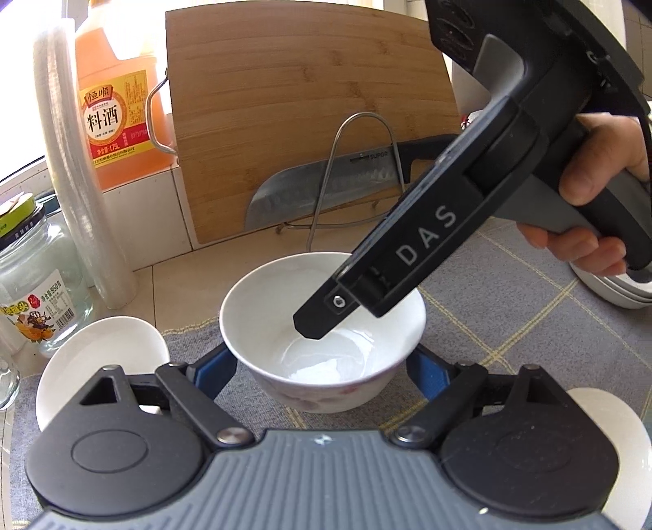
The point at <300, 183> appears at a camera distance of 27.1 centimetres.
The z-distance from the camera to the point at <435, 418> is 6.5 centimetres.
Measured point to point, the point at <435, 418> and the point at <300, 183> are 24.3 centimetres apart.
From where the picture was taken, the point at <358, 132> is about 28.6 centimetres away.
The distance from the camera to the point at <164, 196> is 30.2 centimetres.
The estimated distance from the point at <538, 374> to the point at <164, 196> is 35.7 centimetres.
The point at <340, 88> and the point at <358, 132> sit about 5.3 centimetres from each other.
